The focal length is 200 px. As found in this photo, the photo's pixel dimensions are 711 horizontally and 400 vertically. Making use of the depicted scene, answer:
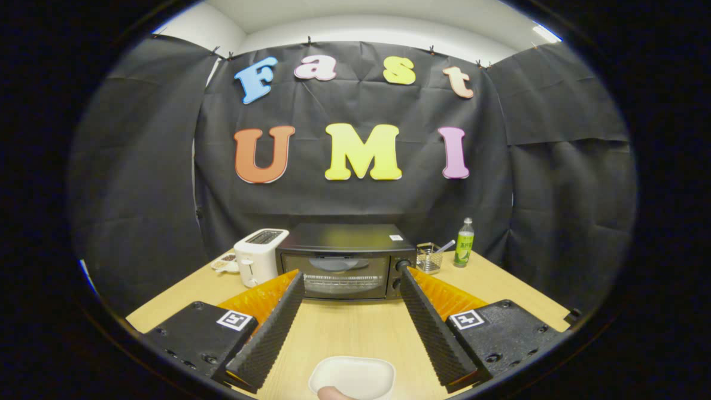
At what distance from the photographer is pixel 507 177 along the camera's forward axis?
86.6cm

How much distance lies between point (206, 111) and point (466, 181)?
1.453 meters

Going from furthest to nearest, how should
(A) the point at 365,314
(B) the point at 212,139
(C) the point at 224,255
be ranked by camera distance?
(B) the point at 212,139, (C) the point at 224,255, (A) the point at 365,314

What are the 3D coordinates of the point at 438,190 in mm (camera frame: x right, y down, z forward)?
(392, -51, 861)

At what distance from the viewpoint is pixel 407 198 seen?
0.855 m

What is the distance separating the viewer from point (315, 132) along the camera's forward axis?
0.848 m

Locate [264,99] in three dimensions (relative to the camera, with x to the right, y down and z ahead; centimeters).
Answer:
(-47.4, -60.7, 81.3)

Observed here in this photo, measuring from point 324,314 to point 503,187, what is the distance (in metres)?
1.099

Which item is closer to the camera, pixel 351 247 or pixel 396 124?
pixel 351 247

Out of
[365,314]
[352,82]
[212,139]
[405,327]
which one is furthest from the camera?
[352,82]

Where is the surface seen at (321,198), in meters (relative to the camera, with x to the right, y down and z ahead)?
(-0.148, -0.008, 0.833)

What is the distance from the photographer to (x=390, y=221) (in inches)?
33.48

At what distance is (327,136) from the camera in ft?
2.802

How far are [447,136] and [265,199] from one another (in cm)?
93.7

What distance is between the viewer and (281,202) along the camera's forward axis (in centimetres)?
81.6

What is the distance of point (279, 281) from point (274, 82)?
1.133 m

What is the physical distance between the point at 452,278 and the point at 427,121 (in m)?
0.823

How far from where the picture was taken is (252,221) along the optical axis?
2.640ft

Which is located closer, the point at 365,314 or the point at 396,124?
the point at 365,314

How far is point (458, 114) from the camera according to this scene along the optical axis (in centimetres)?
86.5

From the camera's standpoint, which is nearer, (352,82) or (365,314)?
(365,314)

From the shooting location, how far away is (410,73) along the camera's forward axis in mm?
867

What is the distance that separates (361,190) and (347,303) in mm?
543
